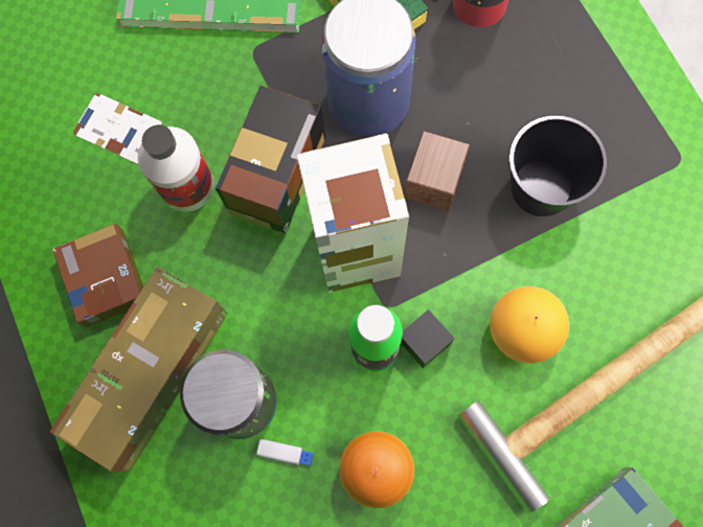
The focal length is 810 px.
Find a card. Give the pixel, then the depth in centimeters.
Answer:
(114, 127), 88.7 centimeters

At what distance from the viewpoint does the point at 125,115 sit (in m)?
0.89

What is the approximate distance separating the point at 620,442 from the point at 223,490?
38.9cm

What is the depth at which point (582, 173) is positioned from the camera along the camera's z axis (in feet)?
2.71

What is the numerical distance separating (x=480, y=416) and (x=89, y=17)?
2.038 ft

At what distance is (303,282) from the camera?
83.9 cm

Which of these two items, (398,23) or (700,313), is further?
(700,313)

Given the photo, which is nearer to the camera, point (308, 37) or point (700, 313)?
point (700, 313)

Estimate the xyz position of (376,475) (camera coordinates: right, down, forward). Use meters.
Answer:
(0.022, 0.190, 0.727)

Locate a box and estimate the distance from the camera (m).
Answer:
(139, 372), 0.755 m

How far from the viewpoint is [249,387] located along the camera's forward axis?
703 millimetres

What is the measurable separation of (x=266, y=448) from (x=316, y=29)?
18.16 inches

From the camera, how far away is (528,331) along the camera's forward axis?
754 mm

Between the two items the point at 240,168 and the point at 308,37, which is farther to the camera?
the point at 308,37

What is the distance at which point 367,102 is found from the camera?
2.590ft

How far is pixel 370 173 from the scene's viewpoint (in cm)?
65.0

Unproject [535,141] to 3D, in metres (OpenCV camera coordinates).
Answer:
(0.185, -0.123, 0.823)

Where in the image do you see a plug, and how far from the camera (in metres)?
[284, 453], 0.788 metres

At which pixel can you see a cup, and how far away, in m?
[556,165], 0.858 m

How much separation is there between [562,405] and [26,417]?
507mm

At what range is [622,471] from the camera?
0.77 metres
